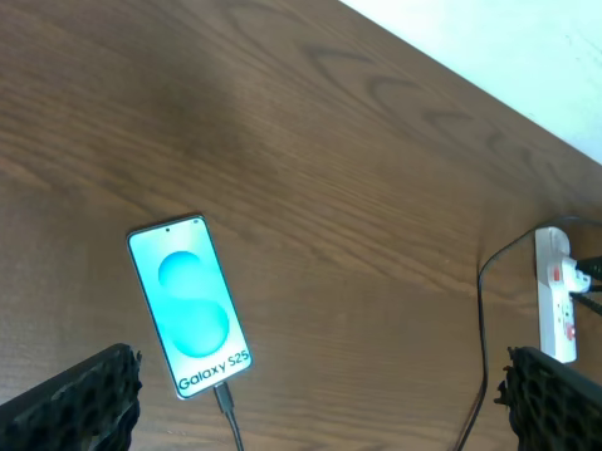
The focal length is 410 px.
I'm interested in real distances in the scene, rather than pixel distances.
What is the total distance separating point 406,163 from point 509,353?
11.84 inches

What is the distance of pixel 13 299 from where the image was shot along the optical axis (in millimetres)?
307

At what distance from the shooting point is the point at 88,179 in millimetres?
349

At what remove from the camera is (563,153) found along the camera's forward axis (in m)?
0.750

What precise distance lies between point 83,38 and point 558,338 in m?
0.694

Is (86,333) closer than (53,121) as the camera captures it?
Yes

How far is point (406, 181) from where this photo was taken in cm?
52.9

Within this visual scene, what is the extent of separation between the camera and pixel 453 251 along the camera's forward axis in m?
0.544

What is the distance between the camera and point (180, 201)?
15.03 inches

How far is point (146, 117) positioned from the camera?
0.383m

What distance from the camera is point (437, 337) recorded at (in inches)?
19.65

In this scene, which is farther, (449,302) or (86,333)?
(449,302)

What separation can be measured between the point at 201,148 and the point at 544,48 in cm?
50.7

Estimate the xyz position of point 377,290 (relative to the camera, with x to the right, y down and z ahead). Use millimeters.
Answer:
(89, 76, 469)

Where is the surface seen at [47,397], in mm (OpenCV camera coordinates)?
(-41, 28, 68)

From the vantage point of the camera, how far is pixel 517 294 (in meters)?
0.591

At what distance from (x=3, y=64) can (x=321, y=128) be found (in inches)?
11.76

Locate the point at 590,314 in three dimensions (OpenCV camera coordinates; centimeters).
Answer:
(50.3, 15.5, 67.9)

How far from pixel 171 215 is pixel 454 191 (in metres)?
0.391

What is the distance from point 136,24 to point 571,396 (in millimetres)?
444

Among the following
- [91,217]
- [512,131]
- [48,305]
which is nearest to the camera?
[48,305]

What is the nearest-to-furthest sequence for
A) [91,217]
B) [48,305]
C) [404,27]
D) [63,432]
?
[63,432] < [48,305] < [91,217] < [404,27]

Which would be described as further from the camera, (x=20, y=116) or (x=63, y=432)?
(x=20, y=116)
